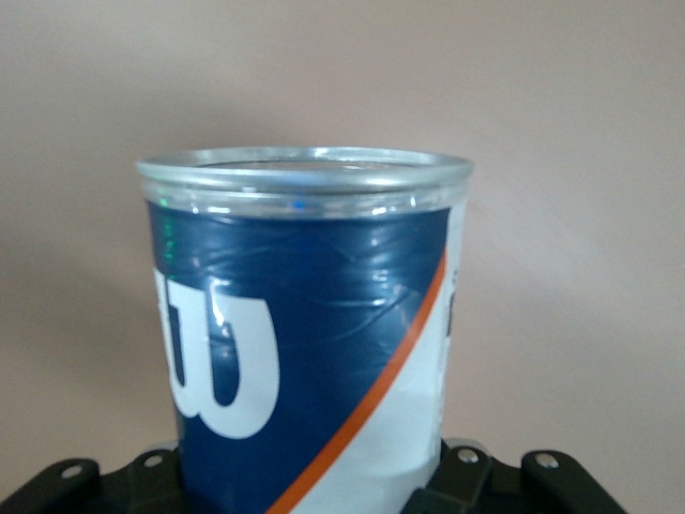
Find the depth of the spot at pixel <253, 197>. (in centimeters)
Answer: 9.1
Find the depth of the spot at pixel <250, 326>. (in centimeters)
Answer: 9.1
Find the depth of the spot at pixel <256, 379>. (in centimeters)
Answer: 9.1
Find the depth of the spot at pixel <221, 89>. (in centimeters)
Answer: 32.4
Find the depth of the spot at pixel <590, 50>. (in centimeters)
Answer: 29.9
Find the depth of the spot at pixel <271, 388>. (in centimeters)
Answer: 9.1
